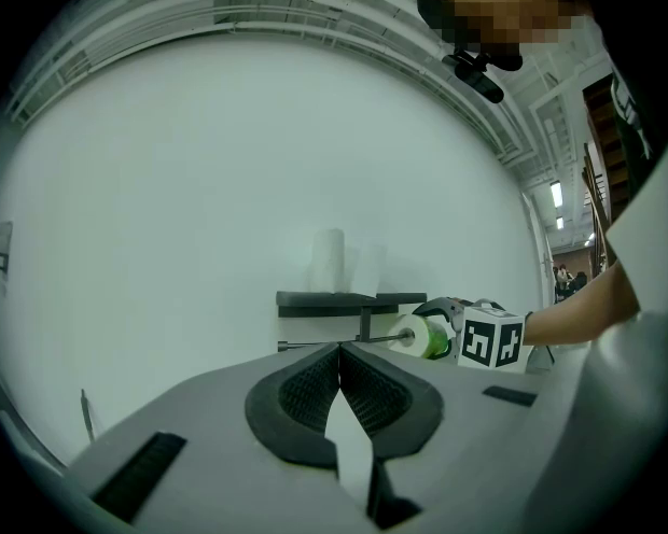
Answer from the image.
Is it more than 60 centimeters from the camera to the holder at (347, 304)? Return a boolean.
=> False
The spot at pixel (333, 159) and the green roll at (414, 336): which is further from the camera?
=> spot at pixel (333, 159)
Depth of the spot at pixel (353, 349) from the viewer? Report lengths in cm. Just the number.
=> 9.5
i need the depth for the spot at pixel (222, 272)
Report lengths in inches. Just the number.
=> 10.7
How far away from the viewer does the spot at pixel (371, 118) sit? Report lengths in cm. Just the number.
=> 47.4
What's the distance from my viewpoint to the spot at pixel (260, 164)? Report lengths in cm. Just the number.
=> 32.1
